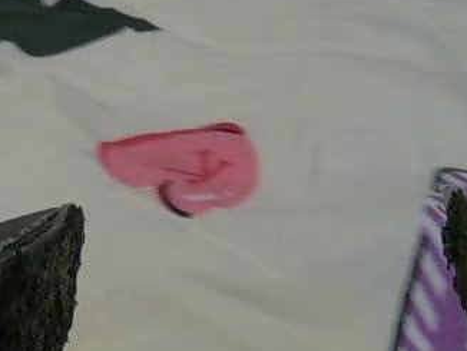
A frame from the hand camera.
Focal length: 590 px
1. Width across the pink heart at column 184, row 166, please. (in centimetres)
about 6.4 cm
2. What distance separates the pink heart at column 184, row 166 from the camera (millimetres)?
about 272 mm
